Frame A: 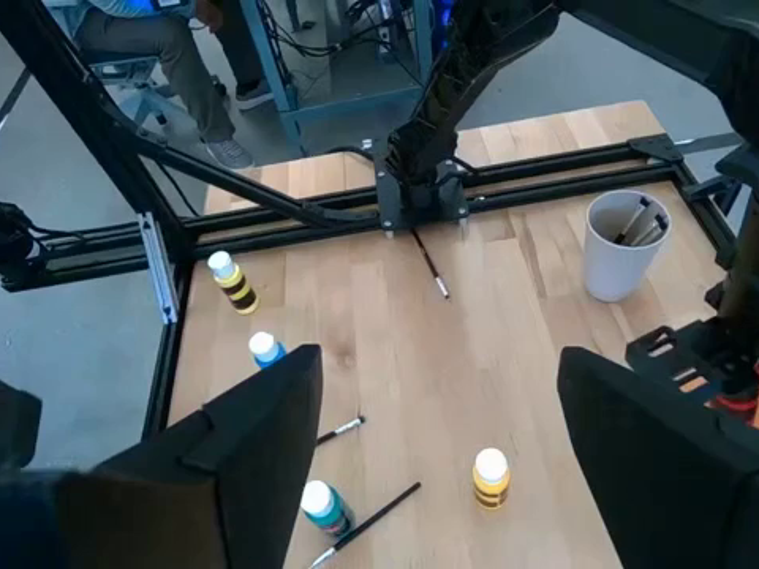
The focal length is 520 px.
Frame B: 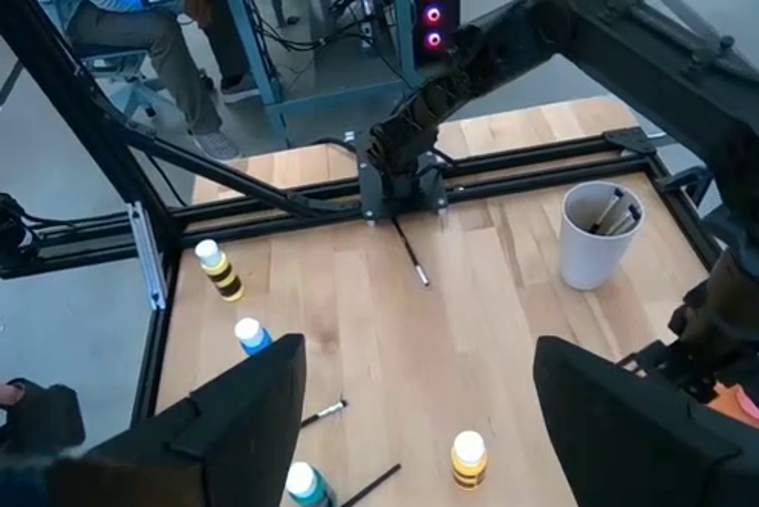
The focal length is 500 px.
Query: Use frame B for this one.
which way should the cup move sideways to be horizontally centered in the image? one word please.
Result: Left
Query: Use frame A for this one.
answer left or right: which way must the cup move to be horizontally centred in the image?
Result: Left
